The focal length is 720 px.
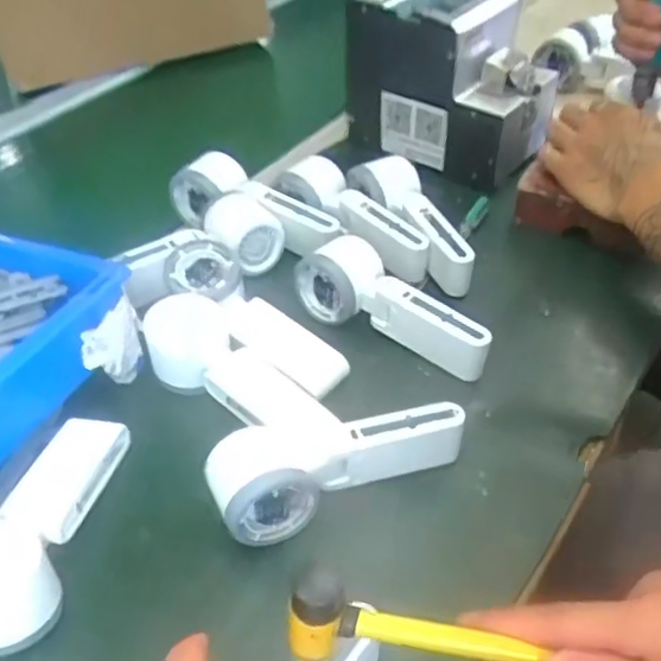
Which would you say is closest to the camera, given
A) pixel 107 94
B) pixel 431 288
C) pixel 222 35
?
pixel 431 288

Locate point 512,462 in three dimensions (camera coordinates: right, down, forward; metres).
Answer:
(0.125, 0.091, 0.478)

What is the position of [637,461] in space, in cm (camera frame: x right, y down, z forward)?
(28.9, 12.2, 64.6)

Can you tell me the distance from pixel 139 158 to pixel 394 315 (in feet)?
2.207

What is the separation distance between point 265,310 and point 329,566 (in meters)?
0.216

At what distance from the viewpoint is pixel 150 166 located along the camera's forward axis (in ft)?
3.695

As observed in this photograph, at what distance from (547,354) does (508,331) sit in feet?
0.121

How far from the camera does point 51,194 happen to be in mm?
1108

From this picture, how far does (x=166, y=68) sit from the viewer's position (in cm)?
104.0

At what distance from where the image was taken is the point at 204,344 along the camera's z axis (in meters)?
0.552

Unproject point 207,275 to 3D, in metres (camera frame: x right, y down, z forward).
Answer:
(-0.094, -0.039, 0.576)

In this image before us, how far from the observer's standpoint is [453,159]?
0.774 meters

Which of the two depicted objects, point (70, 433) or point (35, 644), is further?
point (70, 433)

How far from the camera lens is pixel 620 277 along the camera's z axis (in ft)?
2.136

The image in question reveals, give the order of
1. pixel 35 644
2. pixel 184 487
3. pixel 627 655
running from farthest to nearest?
1. pixel 184 487
2. pixel 35 644
3. pixel 627 655

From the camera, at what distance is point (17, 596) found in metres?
0.389

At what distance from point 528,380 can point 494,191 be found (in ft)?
0.971

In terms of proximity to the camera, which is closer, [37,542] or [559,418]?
[37,542]

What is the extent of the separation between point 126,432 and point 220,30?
90.6 centimetres

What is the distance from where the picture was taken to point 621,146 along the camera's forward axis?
639 mm

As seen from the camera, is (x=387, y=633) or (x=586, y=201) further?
(x=586, y=201)

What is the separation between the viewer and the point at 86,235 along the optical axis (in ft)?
3.785

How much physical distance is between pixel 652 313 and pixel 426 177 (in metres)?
0.283
